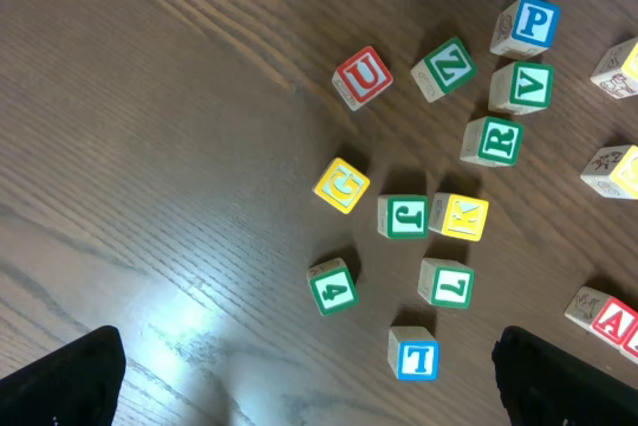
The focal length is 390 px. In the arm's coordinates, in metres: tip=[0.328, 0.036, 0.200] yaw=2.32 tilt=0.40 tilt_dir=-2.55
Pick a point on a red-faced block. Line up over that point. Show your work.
Red-faced block: pixel (363, 77)
Where the gripper would land: (287, 239)
Gap right in the picture ≈ 0.050 m
Gap up in the picture ≈ 0.117 m
Picture right, in the arm's axes = (cos(yaw), sin(yaw)) = (cos(2.32), sin(2.32)) = (-0.681, 0.732)
Picture up, in the arm's axes = (-sin(yaw), cos(yaw)) = (-0.732, -0.681)
Move = gap right × picture right + gap up × picture up = 0.050 × (-0.681, 0.732) + 0.117 × (-0.732, -0.681) = (-0.120, -0.043) m
Target = tip + move = (0.328, 0.036) + (-0.120, -0.043) = (0.208, -0.007) m
Distance to move = √((-0.120)² + (-0.043)²) = 0.127 m
Already lined up (within 0.02 m)? 0.127 ≥ 0.02, so no
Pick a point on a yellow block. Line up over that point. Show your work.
Yellow block: pixel (464, 213)
Where the gripper would land: (287, 239)
Gap right in the picture ≈ 0.126 m
Gap up in the picture ≈ 0.024 m
Picture right, in the arm's axes = (cos(yaw), sin(yaw)) = (cos(2.32), sin(2.32)) = (-0.681, 0.732)
Picture up, in the arm's axes = (-sin(yaw), cos(yaw)) = (-0.732, -0.681)
Move = gap right × picture right + gap up × picture up = 0.126 × (-0.681, 0.732) + 0.024 × (-0.732, -0.681) = (-0.103, 0.076) m
Target = tip + move = (0.328, 0.036) + (-0.103, 0.076) = (0.225, 0.112) m
Distance to move = √((-0.103)² + 0.076²) = 0.128 m
Already lined up (within 0.02 m)? 0.128 ≥ 0.02, so no
